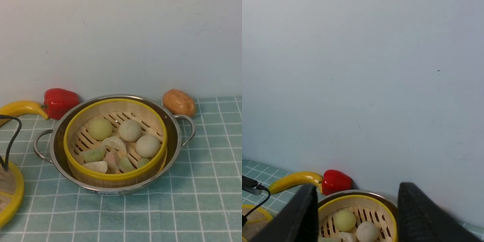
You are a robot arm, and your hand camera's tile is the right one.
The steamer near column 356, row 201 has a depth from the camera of 0.753m.
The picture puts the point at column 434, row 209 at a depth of 0.096m.
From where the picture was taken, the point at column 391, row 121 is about 0.723m away.
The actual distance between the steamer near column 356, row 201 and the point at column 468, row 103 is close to 0.352m.
